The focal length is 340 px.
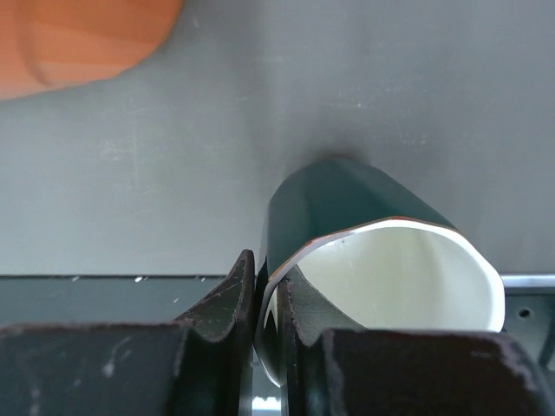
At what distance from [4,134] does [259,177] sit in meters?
0.18

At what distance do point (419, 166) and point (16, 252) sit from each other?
1.007 ft

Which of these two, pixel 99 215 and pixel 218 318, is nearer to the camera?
pixel 218 318

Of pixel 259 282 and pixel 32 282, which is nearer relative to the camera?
pixel 259 282

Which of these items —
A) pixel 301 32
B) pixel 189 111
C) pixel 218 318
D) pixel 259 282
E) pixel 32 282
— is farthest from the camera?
pixel 32 282

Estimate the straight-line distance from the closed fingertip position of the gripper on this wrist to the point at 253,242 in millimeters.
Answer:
93

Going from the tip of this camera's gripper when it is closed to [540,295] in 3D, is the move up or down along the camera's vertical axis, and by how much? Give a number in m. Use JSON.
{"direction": "down", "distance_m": 0.038}

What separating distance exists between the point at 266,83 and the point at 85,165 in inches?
5.45

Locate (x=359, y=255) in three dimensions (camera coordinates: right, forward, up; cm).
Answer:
(4.6, 19.1, -2.5)

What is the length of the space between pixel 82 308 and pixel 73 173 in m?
0.11

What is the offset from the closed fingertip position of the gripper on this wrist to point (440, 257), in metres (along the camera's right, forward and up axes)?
(0.071, -0.009, 0.001)

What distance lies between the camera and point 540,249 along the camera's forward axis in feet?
0.73

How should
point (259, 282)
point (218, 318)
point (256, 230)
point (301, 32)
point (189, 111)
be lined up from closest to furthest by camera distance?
point (218, 318), point (259, 282), point (301, 32), point (189, 111), point (256, 230)

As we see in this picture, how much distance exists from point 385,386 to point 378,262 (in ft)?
0.52

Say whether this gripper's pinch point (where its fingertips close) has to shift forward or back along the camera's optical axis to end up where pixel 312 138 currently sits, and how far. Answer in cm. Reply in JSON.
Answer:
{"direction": "forward", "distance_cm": 6.4}

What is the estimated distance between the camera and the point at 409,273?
16.2 cm

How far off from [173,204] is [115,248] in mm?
61

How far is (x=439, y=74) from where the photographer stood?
193mm

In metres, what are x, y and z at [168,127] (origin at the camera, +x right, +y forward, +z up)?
(-0.071, 0.220, 0.054)

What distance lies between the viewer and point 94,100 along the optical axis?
21.9cm

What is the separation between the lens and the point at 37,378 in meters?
0.03

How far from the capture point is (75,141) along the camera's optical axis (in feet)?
0.76

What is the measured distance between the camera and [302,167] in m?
0.22

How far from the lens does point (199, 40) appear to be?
0.20 meters

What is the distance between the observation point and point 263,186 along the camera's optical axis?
22.7cm

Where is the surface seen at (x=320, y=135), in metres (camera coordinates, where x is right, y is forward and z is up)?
(0.027, 0.212, 0.047)

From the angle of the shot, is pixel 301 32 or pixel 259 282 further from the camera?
pixel 301 32
